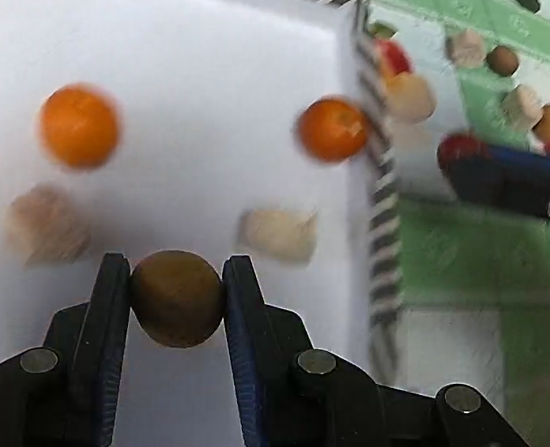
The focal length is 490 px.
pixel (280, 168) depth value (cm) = 23.1
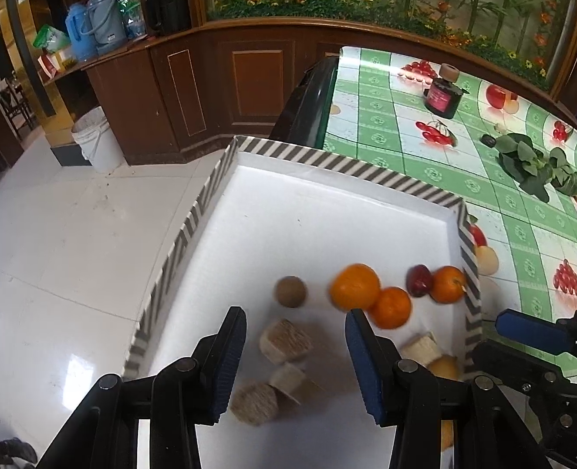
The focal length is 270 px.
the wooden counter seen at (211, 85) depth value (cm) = 115.9
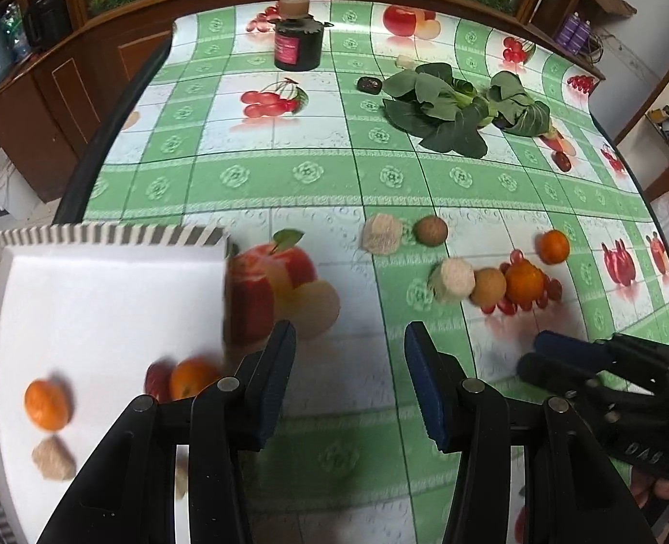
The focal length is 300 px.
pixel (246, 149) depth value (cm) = 23.0
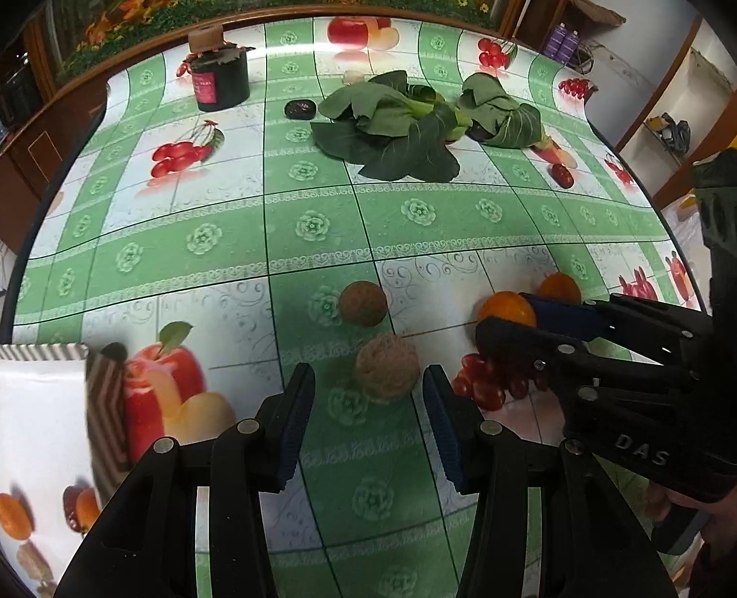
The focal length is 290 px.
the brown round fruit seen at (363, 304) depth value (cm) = 13.4
